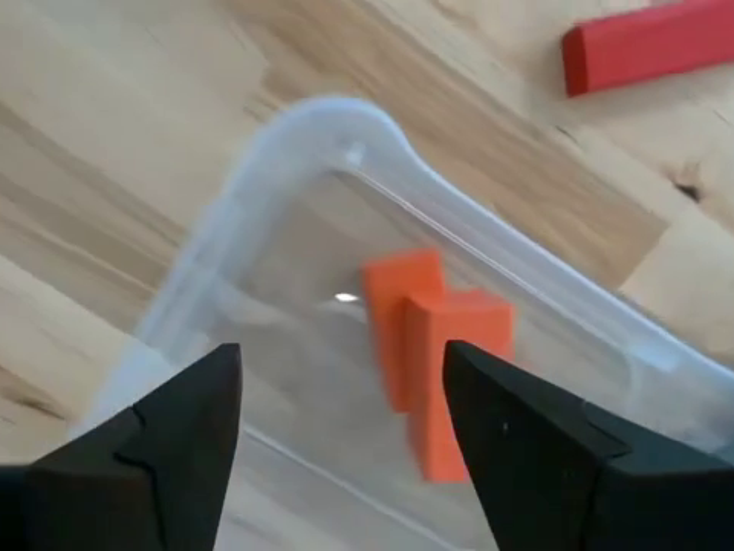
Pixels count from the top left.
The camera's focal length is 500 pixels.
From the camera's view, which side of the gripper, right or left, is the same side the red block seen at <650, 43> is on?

right

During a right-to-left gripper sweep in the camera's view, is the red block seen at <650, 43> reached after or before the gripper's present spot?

before

